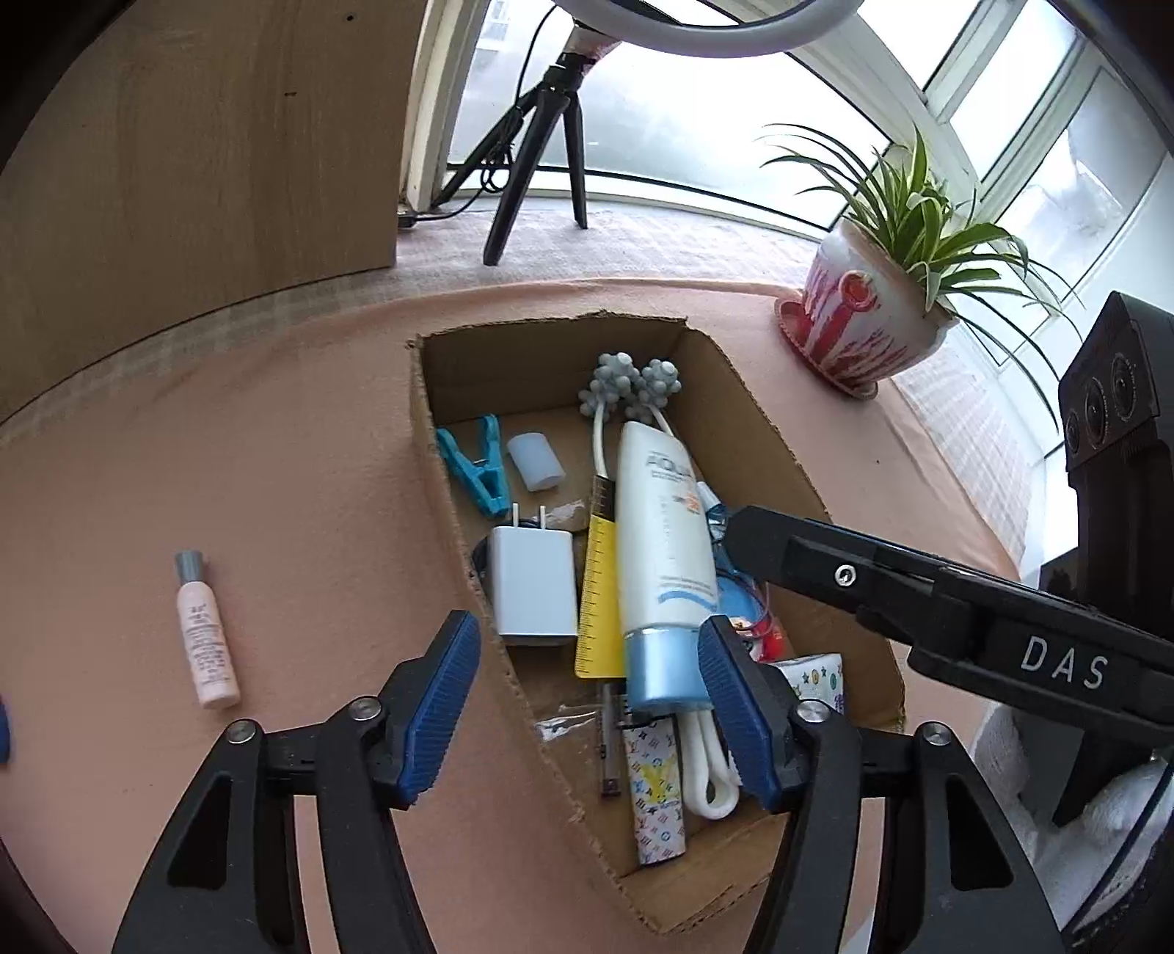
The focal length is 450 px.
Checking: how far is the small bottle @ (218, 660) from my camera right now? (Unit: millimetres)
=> About 129 mm from the camera.
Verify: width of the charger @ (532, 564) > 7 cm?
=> Nope
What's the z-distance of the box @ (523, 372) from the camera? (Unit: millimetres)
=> About 229 mm.
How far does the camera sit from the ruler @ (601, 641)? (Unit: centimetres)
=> The ruler @ (601, 641) sits about 18.0 cm away.
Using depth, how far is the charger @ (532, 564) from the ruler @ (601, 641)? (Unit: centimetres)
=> About 4.2 cm apart.
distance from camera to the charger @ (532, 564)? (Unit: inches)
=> The charger @ (532, 564) sits about 7.2 in away.
